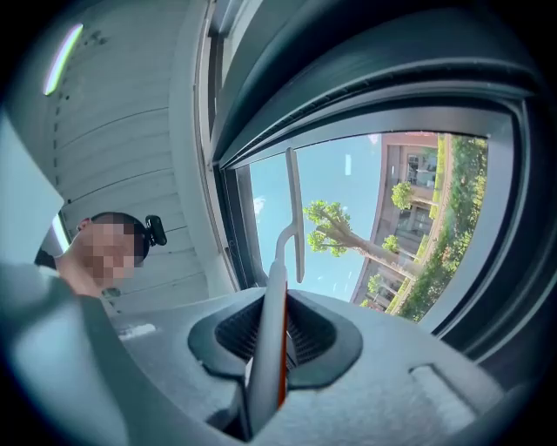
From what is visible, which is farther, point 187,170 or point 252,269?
point 187,170

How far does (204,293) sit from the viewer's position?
169.6 centimetres

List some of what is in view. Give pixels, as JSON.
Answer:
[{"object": "blade", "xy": [294, 213]}]

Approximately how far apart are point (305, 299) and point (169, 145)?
5.683 ft

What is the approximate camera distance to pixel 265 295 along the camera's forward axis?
94mm

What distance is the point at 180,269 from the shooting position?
143.5 centimetres

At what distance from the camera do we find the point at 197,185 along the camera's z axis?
1102 mm

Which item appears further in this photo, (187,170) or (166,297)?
(166,297)

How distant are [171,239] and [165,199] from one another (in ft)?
1.539

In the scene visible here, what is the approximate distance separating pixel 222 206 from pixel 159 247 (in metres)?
1.363

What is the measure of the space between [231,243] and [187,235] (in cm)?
111.4

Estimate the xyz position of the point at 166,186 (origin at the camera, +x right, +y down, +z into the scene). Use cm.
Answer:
(-120.4, -40.7, 112.9)

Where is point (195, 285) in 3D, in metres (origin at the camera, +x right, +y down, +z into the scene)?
(-1.193, 0.852, 1.595)

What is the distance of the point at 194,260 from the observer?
1507 millimetres

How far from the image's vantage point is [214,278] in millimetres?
995

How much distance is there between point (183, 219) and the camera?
4.306 ft

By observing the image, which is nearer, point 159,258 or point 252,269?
point 252,269

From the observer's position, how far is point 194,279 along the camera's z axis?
1.567m
